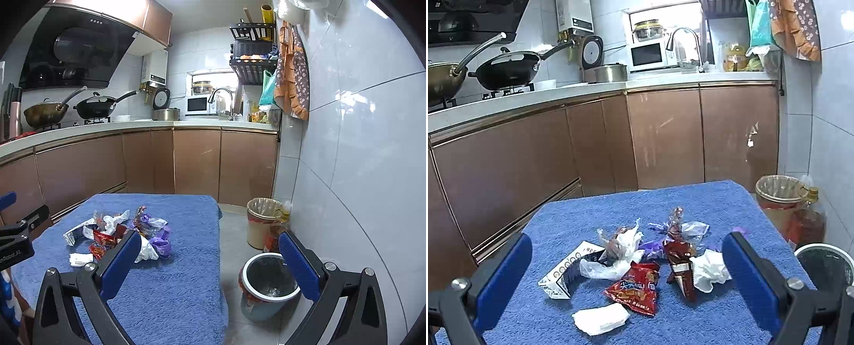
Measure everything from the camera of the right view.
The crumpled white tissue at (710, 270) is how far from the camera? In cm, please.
Roughly 30.6 cm.
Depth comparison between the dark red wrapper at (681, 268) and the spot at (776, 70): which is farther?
The spot at (776, 70).
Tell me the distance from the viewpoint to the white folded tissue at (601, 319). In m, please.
Roughly 0.267 m.
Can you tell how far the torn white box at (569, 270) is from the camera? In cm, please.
Roughly 33.8 cm.
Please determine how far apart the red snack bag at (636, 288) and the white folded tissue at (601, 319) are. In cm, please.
Roughly 6.9 cm.
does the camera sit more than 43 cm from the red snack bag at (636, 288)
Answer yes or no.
No.
